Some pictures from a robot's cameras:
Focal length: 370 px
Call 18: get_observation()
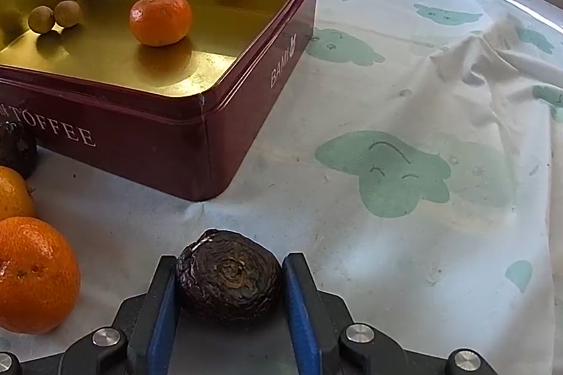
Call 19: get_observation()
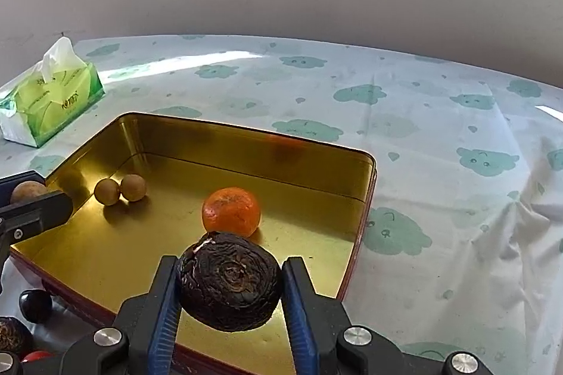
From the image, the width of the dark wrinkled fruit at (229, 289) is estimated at 3.3 cm.
